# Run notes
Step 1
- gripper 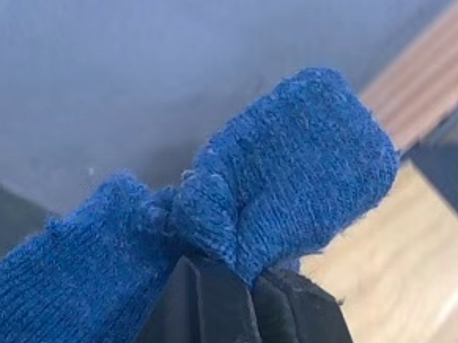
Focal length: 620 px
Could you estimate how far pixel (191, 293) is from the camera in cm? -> Approx. 8.2 centimetres
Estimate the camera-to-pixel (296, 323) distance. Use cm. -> Approx. 7.8 centimetres
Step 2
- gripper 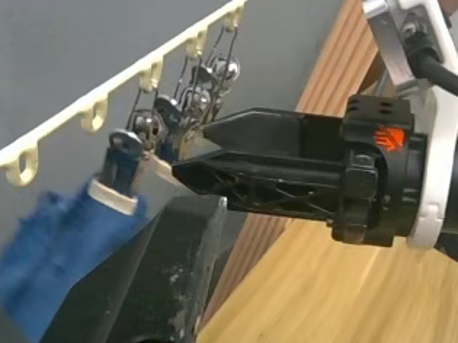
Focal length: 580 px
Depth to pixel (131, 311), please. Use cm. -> Approx. 6.7 centimetres
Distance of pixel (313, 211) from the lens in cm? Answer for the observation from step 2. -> Approx. 22.7 centimetres
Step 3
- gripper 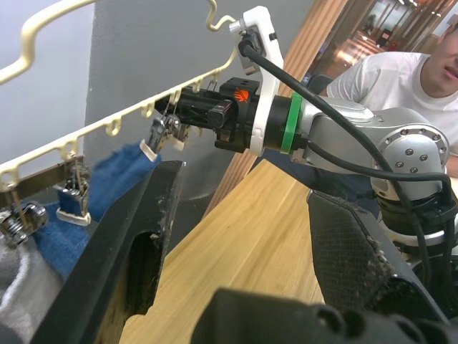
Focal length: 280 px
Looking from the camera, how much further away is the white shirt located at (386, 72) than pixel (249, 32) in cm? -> Approx. 70.6 centimetres
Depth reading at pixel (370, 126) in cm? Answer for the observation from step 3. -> Approx. 21.2 centimetres
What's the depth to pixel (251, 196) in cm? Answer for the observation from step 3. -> Approx. 62.7 centimetres
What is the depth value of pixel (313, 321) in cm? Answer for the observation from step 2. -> Approx. 53.1 centimetres
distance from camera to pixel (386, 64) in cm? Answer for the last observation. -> Approx. 90.9 centimetres
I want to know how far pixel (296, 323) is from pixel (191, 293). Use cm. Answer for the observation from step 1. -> Approx. 1.4 centimetres
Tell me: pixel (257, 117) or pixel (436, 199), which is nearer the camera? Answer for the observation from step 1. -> Pixel (257, 117)
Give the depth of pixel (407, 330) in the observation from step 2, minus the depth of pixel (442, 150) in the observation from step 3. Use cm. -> 32.3 centimetres
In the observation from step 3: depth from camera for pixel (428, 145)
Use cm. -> Approx. 20.5 centimetres
